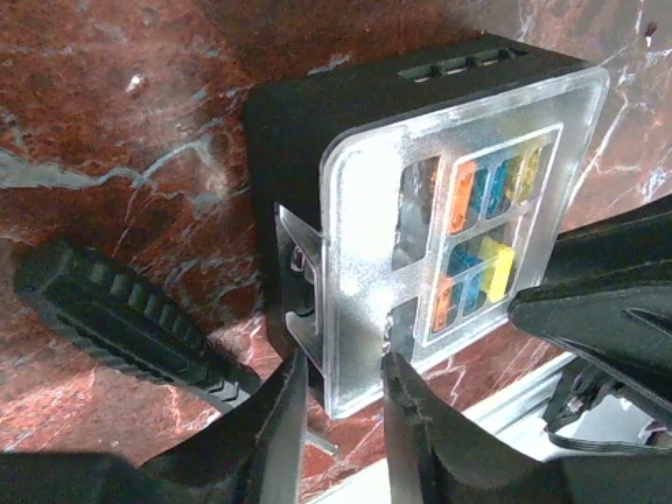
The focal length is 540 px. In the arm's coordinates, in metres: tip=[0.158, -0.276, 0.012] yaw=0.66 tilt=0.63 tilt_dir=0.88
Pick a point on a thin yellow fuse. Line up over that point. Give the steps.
Thin yellow fuse: at (501, 256)
Spot straight below the gripper: (325, 357)
Gap right in the picture ≈ 0.055 m
Gap up in the picture ≈ 0.018 m
Picture right, in the arm's axes = (cos(yaw), sin(yaw)) = (cos(0.66), sin(0.66)) = (0.790, 0.613)
Picture up, in the arm's axes = (-sin(yaw), cos(yaw)) = (-0.613, 0.790)
Move = gap right · picture right + gap up · picture up = 0.055 · (0.790, 0.613) + 0.018 · (-0.613, 0.790) = (0.032, 0.048) m
New position = tip + move = (0.158, -0.276) + (0.032, 0.048) = (0.190, -0.228) m
Distance to move = √(0.032² + 0.048²) = 0.058 m
Lined up to begin with (within 0.02 m)? 0.058 ≥ 0.02, so no
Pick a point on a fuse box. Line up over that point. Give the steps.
Fuse box: at (414, 175)
Spot straight below the gripper: (325, 357)
Gap right in the picture ≈ 0.018 m
Gap up in the picture ≈ 0.057 m
Picture right, in the arm's axes = (cos(yaw), sin(yaw)) = (cos(0.66), sin(0.66)) = (0.790, 0.613)
Picture up, in the arm's axes = (-sin(yaw), cos(yaw)) = (-0.613, 0.790)
Move = gap right · picture right + gap up · picture up = 0.018 · (0.790, 0.613) + 0.057 · (-0.613, 0.790) = (-0.021, 0.056) m
New position = tip + move = (0.158, -0.276) + (-0.021, 0.056) = (0.137, -0.220) m
Distance to move = √((-0.021)² + 0.056²) = 0.060 m
Lined up to begin with (within 0.02 m)? 0.060 ≥ 0.02, so no
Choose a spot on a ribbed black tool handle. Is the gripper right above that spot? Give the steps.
Ribbed black tool handle: at (94, 301)
Spot straight below the gripper: (325, 357)
Gap right in the picture ≈ -0.047 m
Gap up in the picture ≈ 0.042 m
Picture right, in the arm's axes = (cos(yaw), sin(yaw)) = (cos(0.66), sin(0.66)) = (0.790, 0.613)
Picture up, in the arm's axes = (-sin(yaw), cos(yaw)) = (-0.613, 0.790)
Move = gap right · picture right + gap up · picture up = -0.047 · (0.790, 0.613) + 0.042 · (-0.613, 0.790) = (-0.063, 0.004) m
New position = tip + move = (0.158, -0.276) + (-0.063, 0.004) = (0.095, -0.272) m
Distance to move = √((-0.063)² + 0.004²) = 0.063 m
Lined up (within 0.02 m)? 0.063 ≥ 0.02, so no
